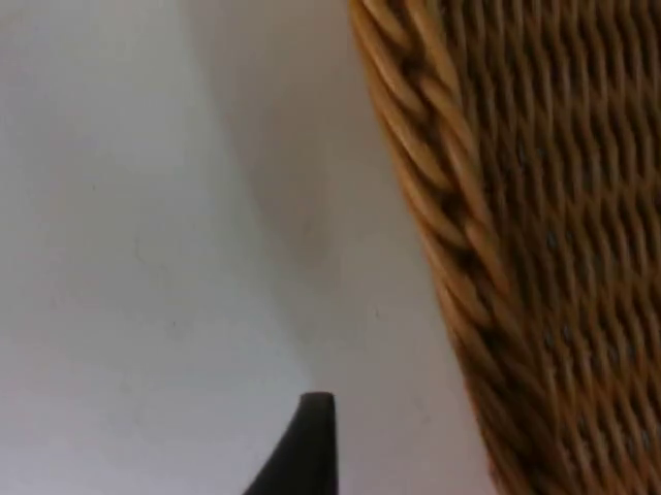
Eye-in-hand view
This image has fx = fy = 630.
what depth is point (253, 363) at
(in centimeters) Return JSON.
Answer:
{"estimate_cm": 17.9}
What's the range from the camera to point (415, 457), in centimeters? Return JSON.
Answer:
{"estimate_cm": 19.0}
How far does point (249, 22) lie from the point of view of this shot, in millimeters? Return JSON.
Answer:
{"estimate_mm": 178}
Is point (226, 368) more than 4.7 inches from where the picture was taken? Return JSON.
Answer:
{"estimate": true}
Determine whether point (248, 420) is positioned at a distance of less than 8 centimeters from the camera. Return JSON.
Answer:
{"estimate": false}
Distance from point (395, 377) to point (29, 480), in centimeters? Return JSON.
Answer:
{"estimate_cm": 10.2}
